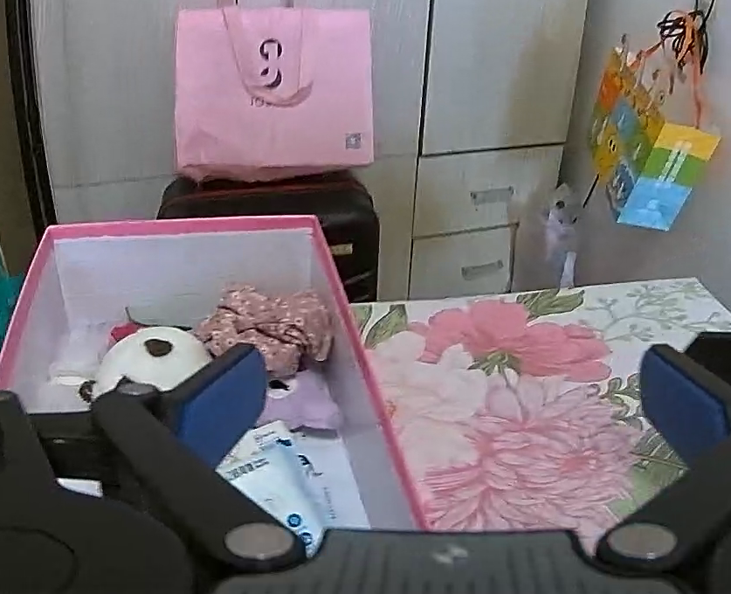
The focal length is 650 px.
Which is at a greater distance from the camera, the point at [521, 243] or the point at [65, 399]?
point at [521, 243]
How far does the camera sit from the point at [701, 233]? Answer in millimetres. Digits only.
957
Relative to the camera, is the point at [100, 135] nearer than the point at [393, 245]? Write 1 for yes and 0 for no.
1
